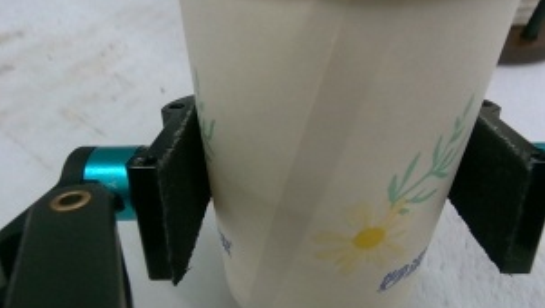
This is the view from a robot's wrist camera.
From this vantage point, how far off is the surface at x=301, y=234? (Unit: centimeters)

7.0 centimeters.

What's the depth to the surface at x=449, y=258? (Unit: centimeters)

12.2 centimeters.

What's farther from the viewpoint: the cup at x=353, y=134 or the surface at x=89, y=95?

The surface at x=89, y=95.

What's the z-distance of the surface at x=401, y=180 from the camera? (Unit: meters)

0.065 meters.

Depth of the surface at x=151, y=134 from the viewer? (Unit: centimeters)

16.3 centimeters.

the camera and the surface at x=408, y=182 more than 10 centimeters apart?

No.

